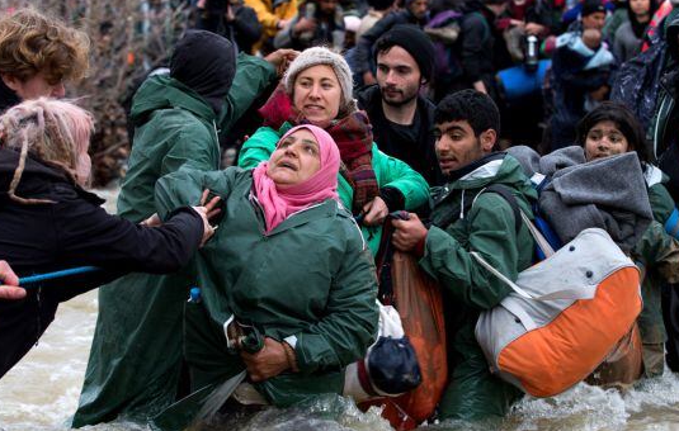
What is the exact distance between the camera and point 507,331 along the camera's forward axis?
5.16 metres

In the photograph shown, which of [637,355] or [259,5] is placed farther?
[259,5]

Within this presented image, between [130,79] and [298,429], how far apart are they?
9.12 meters

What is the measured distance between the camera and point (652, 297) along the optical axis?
597cm

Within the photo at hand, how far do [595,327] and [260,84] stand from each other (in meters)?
2.08

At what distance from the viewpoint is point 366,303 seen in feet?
15.4

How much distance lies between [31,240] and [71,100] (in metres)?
0.80

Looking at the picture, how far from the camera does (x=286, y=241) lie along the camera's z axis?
4.65m

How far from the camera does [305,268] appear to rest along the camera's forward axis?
463 cm

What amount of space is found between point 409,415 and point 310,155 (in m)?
1.22

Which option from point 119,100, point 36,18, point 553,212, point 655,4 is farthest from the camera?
point 119,100

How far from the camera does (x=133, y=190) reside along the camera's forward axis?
5.44m

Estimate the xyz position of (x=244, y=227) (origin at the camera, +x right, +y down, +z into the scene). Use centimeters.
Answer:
(-36, 5, 469)

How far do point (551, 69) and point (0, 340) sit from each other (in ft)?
23.4

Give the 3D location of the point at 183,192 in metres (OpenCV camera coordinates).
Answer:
(-0.60, -0.09, 4.74)

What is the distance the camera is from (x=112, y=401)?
529cm

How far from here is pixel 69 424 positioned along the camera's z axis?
5659 millimetres

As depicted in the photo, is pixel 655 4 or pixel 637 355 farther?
pixel 655 4

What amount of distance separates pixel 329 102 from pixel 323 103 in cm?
3

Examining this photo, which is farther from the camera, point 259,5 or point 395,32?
point 259,5

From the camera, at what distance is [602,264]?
206 inches

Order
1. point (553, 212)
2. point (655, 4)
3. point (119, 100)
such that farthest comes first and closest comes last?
point (119, 100)
point (655, 4)
point (553, 212)

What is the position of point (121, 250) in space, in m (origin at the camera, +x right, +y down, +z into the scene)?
(-0.74, 0.12, 4.17)
